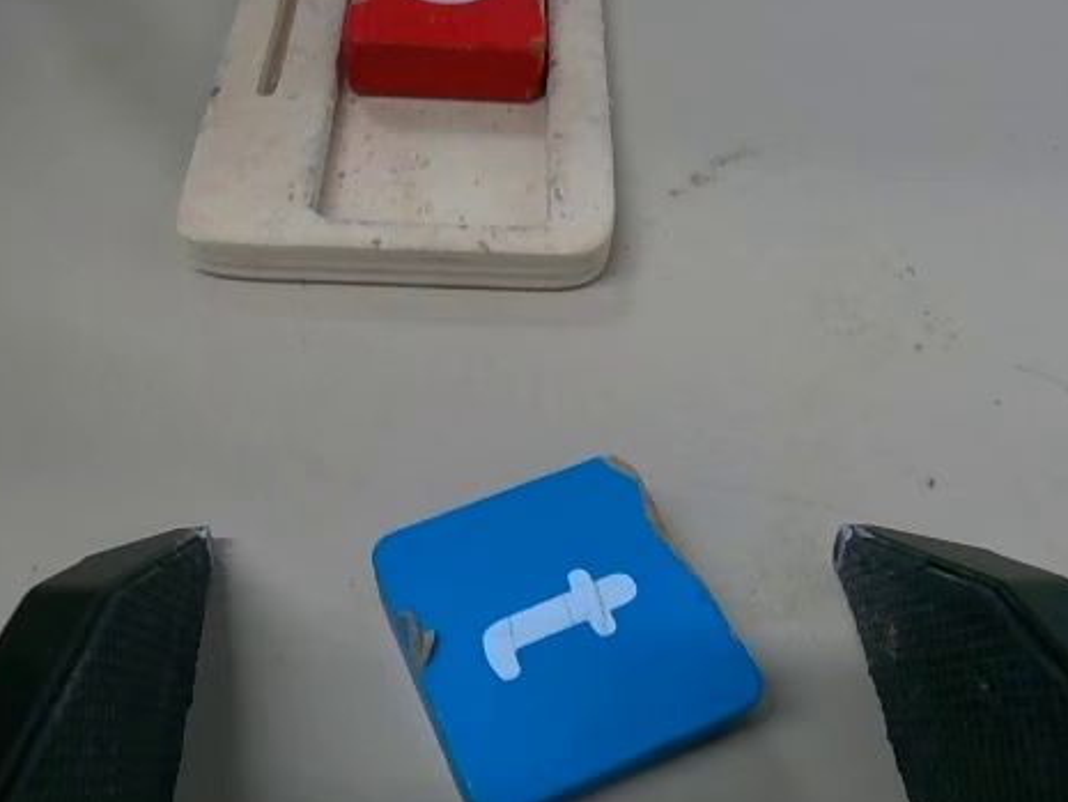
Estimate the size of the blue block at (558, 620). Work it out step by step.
Real span ≈ 3.2 cm
Edge pixels: (500, 494), (628, 771)
Apparent span = √((628 - 500)² + (771 - 494)²) = 305 px
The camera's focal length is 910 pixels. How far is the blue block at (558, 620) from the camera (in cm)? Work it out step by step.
Distance = focal length · real span / apparent span = 910 · 3.2 / 305 = 9.5 cm
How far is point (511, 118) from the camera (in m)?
0.14
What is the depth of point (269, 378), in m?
0.11
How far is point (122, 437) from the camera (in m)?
0.11
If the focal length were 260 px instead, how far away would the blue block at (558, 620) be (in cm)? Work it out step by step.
Distance = focal length · real span / apparent span = 260 · 3.2 / 305 = 2.7 cm
